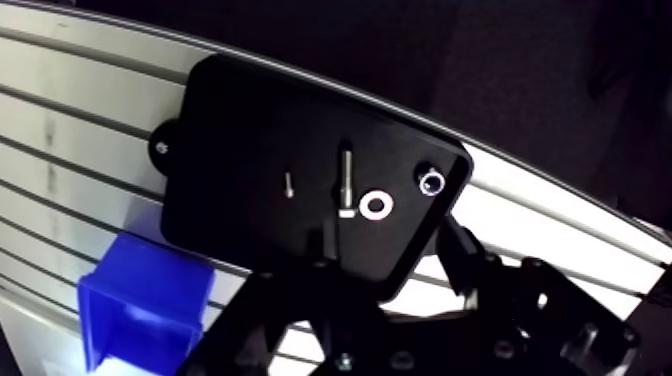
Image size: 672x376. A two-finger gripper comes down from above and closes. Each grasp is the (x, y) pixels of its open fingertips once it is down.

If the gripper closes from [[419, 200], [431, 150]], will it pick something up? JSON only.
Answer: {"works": true}

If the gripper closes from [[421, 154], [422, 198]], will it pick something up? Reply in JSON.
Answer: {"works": true}

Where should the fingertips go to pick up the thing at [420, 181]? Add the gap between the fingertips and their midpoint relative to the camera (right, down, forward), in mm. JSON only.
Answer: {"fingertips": [[420, 197], [438, 154]], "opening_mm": 36, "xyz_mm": [77, -11, 267]}

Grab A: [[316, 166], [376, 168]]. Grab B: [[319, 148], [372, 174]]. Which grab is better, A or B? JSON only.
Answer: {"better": "A", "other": "slips"}

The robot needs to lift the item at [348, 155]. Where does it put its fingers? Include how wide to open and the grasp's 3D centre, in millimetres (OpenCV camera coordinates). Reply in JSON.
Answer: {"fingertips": [[313, 201], [380, 191]], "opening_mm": 48, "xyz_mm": [18, 3, 274]}

